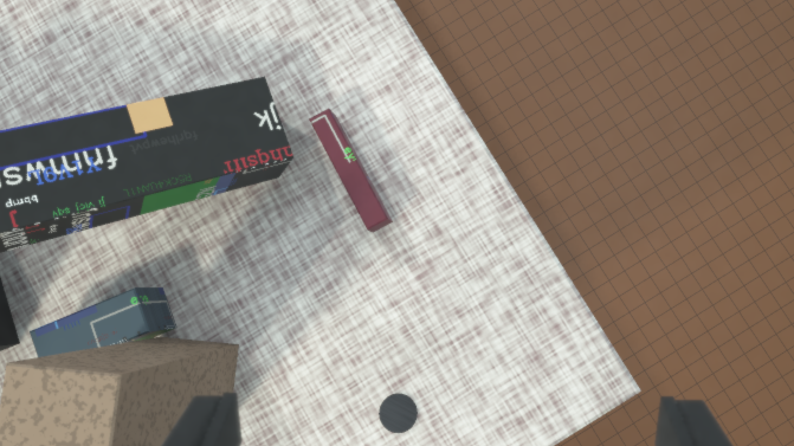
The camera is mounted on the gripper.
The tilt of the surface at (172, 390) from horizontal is 90°.
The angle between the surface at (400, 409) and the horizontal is 0°.
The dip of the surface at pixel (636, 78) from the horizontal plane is 0°.
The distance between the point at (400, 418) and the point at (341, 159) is 13.1 cm.
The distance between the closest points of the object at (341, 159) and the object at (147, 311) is 10.8 cm.
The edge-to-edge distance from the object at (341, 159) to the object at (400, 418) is 8.1 cm.
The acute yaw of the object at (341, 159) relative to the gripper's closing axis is 61°.
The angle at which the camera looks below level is 82°.
